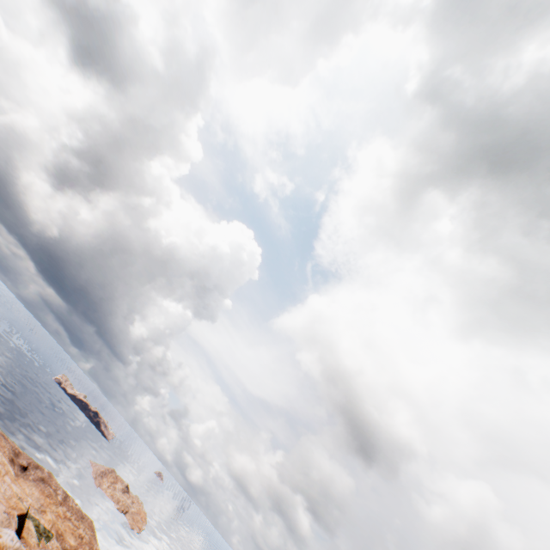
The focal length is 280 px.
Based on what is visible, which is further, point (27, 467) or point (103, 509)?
point (103, 509)

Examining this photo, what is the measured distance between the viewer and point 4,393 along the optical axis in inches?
2982

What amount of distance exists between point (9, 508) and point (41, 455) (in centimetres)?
5925

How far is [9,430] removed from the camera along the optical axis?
6294cm

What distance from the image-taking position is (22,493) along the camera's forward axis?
28.0m

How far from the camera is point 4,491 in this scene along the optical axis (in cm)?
2547

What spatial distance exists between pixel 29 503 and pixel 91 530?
2162 centimetres

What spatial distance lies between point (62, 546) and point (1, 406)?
53.2 metres

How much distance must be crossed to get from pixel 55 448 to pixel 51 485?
5412cm

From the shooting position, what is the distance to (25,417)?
76.1 meters

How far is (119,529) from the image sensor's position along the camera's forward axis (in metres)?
76.3

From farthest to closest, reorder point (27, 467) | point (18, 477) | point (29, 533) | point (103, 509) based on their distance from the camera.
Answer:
point (103, 509), point (27, 467), point (18, 477), point (29, 533)

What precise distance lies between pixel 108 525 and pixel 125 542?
7251 mm

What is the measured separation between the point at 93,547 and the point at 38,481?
13.4 metres

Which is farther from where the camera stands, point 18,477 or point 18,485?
point 18,477

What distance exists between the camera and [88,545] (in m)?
39.2

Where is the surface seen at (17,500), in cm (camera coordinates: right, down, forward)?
(-2463, 2158, 2631)

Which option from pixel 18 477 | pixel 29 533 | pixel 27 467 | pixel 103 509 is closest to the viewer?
pixel 29 533

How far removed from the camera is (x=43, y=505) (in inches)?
1384

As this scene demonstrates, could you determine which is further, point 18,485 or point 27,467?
point 27,467

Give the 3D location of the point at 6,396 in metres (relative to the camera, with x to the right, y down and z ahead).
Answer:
(-73.30, 33.19, 75.06)

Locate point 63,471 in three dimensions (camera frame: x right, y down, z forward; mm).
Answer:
(-55222, 51189, 71688)

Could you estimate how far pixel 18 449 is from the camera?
3688cm
